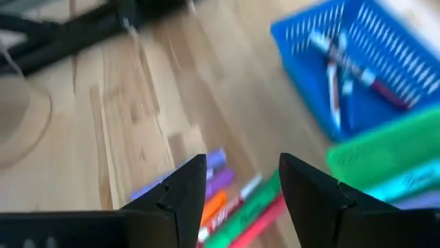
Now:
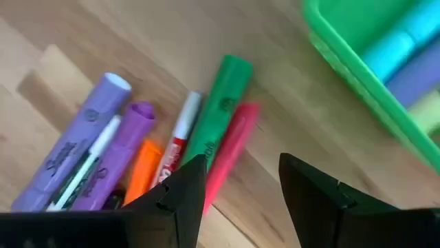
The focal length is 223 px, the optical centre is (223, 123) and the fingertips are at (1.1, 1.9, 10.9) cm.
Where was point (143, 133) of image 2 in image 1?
[223, 184]
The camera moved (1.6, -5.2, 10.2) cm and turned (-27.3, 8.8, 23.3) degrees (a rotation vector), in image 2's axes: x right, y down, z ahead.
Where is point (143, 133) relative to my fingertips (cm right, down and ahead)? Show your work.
Match in image 1: (223, 184)
Lens distortion: small
Corrected for the turn = (223, 184) rotated by (27.3, -8.8, -23.3) degrees = (191, 80)
Shift in y = 80 - 133 = -53 px
Pixels from centre = 80 - 123 = -43 px
Depth = (focal length * move down - pixels from centre * move ahead) / shift = (223 * (-5.2) - (-43) * 10.2) / (-53) = (-1159.6 - (-438.6)) / (-53) = -721 / (-53) = 13.6 cm
Right of the camera = (x - centre x) * depth / focal length = (143 - 223) * 13.6 / 223 = -4.9 cm
Down from the camera = (y - centre y) * depth / focal length = (133 - 123) * 13.6 / 223 = 0.6 cm
From the fingertips = (right, down, depth) - fingertips = (-4.9, 0.6, 13.6) - (1.1, 1.9, 10.9) = (-6.0, -1.3, 2.7) cm
Between the fingers? no
